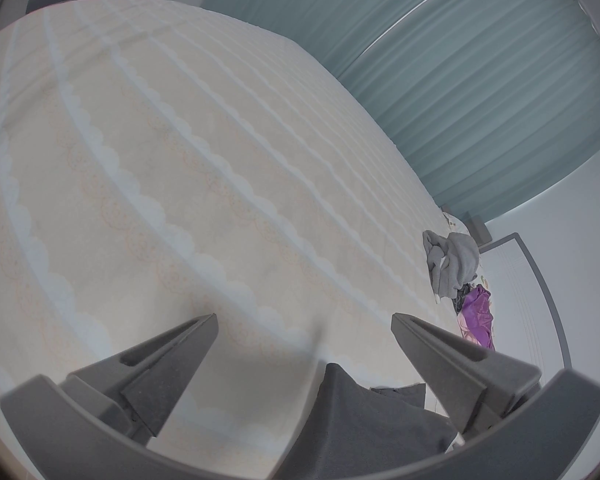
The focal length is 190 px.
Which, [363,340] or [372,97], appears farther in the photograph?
[372,97]

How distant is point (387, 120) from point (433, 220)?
2.867 ft

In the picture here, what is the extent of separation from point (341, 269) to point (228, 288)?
123 millimetres

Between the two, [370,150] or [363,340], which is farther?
[370,150]

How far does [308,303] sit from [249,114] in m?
0.236

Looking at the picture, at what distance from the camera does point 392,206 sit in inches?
15.86

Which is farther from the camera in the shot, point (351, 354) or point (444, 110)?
point (444, 110)

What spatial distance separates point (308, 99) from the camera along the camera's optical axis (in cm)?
37.3

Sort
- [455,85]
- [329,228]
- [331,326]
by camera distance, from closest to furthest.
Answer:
[331,326] → [329,228] → [455,85]

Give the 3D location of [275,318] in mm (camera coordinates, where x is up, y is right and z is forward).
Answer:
(-59, -18, 137)

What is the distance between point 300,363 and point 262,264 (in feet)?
0.274

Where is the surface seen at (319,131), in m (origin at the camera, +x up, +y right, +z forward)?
(0.203, 0.036, 0.322)

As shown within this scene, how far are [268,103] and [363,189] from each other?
8.78 inches

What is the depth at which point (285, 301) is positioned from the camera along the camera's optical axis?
148 millimetres

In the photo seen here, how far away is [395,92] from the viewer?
98.0 centimetres

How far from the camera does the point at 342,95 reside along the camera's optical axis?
694 mm

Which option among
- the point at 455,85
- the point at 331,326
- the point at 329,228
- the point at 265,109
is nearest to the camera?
the point at 331,326

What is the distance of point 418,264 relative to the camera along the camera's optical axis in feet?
1.216

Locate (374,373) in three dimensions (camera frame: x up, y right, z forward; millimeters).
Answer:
(-145, 78, 172)

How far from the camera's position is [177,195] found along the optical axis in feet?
0.407

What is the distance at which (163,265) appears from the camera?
10.3 centimetres

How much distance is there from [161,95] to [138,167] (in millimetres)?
104

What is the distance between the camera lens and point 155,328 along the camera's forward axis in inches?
3.43
